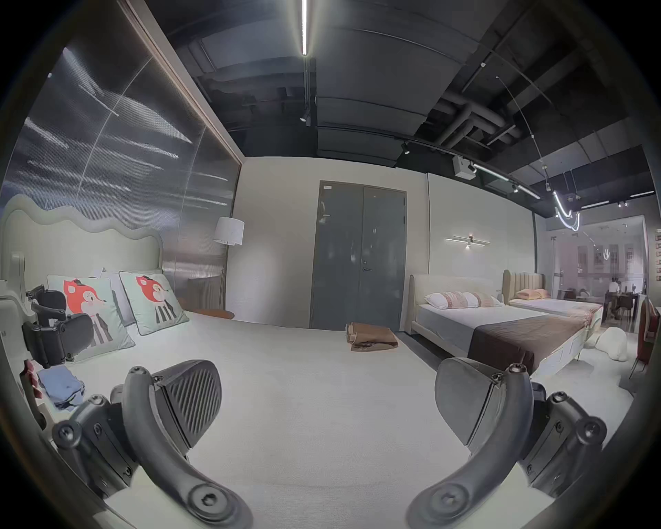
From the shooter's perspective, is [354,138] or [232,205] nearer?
[354,138]

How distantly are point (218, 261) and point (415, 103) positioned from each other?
10.611 ft

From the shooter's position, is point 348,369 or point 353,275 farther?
point 353,275

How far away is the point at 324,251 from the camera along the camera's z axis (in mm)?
2934

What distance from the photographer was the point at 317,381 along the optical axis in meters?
0.658

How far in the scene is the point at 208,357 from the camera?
0.693 metres

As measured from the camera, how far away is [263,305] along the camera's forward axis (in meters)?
2.832

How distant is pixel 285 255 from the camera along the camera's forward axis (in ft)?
9.468

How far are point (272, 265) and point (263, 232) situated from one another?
527 mm

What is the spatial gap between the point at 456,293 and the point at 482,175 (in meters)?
2.841

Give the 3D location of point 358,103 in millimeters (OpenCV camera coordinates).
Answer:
(307, -1807, 1684)

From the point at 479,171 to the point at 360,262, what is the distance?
3415 millimetres

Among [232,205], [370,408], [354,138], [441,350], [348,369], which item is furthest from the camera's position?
[232,205]

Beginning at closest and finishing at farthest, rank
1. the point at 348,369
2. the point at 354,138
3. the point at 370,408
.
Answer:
the point at 370,408, the point at 348,369, the point at 354,138

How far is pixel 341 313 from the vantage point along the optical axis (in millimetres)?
2936

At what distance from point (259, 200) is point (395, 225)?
7.229ft

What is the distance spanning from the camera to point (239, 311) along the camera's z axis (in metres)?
2.794

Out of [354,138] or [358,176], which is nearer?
[354,138]

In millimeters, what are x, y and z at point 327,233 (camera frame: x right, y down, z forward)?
(-52, -489, 2941)

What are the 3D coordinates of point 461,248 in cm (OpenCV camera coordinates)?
(237.6, -31.6, 303.3)

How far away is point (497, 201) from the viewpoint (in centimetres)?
313.0

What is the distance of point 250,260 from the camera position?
9.328 ft

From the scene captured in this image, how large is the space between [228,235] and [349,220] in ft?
5.820
